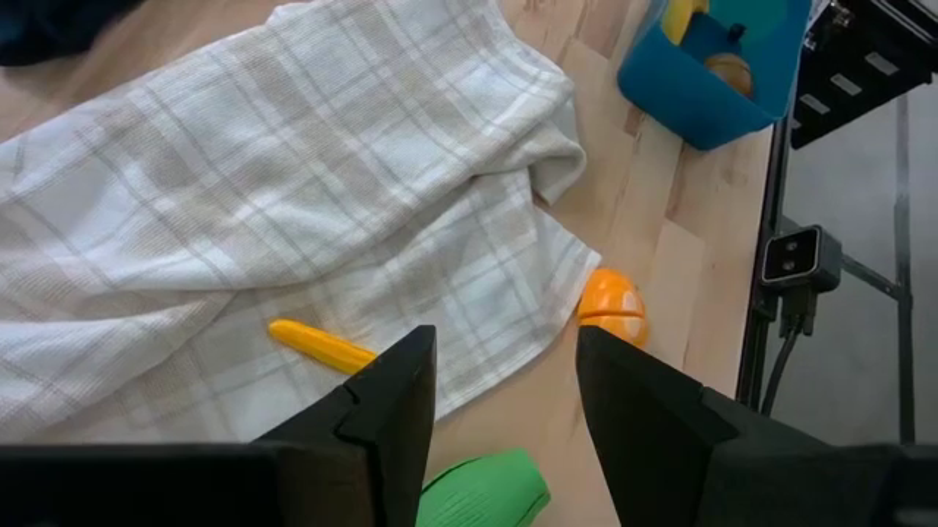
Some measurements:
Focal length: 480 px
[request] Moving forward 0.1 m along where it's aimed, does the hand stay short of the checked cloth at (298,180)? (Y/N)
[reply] Y
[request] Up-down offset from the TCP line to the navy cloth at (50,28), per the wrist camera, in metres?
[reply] Up by 0.089 m
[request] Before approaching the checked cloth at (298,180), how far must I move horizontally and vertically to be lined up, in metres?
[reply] Left by 0.110 m, up by 0.010 m
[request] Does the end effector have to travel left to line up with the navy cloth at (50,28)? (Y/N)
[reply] Y
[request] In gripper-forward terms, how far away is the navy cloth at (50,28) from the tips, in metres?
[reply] 0.178 m
